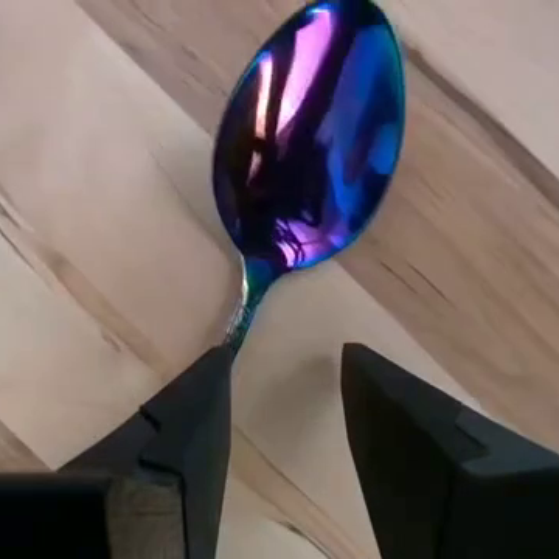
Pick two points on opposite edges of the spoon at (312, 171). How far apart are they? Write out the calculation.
True size ≈ 3.6 cm
Edge pixels: (211, 171), (393, 171)
Apparent size = 393 − 211 = 182 px
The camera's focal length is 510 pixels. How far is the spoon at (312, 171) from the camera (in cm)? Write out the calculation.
Distance from the camera = focal length × true size ÷ apparent size = 510 × 3.6 ÷ 182 = 10.1 cm
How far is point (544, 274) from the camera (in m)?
0.104
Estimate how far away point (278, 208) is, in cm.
9.9
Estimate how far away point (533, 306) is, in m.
0.105
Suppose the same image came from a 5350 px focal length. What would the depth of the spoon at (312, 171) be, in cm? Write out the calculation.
Distance from the camera = focal length × true size ÷ apparent size = 5350 × 3.6 ÷ 182 = 105.8 cm
